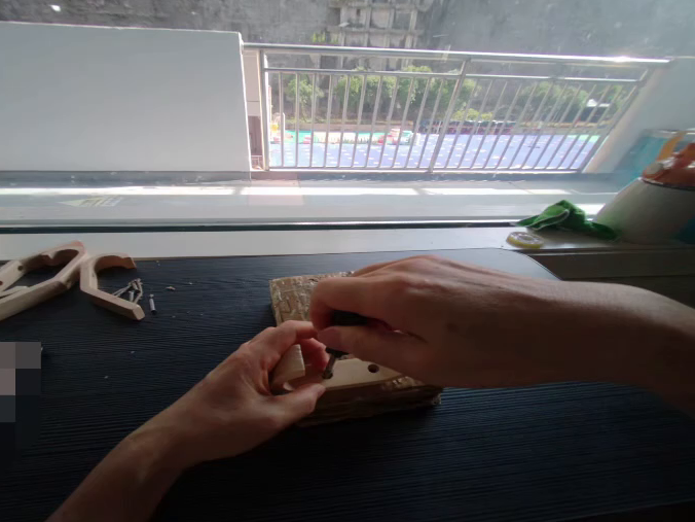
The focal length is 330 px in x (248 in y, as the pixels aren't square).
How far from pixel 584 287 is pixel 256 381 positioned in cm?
18.3

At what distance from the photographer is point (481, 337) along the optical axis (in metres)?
0.126

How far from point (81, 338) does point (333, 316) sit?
1.003ft

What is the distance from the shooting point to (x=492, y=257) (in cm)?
53.3

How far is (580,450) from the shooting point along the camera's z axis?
0.267 meters

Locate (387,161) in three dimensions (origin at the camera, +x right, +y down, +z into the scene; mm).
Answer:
(352, -1218, 3048)

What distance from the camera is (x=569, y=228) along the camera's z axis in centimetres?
67.9

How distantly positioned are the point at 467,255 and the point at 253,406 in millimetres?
440

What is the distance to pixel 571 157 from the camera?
3.559 m

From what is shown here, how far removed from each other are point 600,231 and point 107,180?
864 mm

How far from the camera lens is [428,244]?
57.9 cm

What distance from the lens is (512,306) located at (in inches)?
5.05

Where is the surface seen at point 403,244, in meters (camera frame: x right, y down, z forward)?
(0.091, -0.038, 0.575)

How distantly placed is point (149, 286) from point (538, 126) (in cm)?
385.1

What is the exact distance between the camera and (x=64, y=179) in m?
0.458

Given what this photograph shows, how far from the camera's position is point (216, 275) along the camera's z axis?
16.79 inches

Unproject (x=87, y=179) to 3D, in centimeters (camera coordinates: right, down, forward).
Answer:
(-41.4, -17.3, 47.1)
